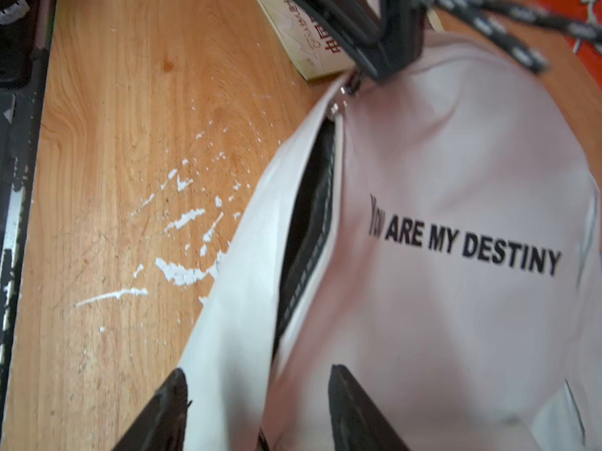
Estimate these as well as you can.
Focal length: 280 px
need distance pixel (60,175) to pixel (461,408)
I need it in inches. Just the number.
14.0
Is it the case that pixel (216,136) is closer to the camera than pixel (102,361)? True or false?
False.
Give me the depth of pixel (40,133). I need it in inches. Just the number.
8.4
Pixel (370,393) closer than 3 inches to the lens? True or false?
False.
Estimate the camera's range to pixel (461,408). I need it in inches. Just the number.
8.5
